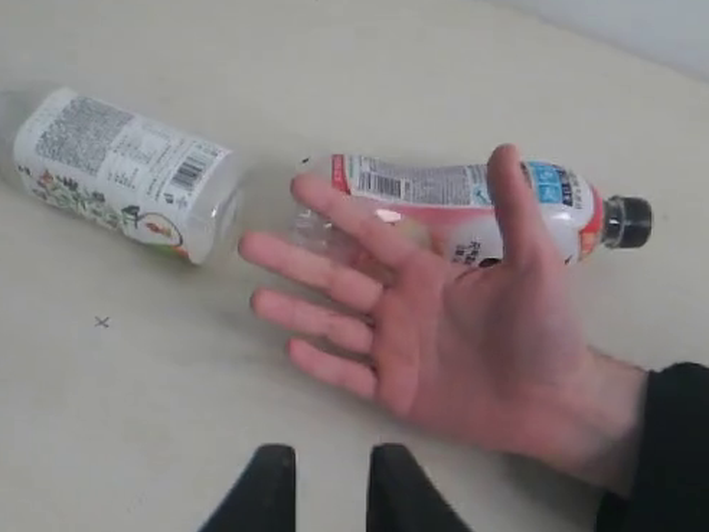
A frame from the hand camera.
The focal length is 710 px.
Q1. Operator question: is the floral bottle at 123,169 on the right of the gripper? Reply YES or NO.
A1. NO.

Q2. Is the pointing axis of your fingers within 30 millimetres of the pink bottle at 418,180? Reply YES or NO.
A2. NO.

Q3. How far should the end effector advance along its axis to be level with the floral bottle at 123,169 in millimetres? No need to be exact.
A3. 291 millimetres.

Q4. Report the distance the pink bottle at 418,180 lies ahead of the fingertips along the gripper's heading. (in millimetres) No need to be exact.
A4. 298 millimetres.

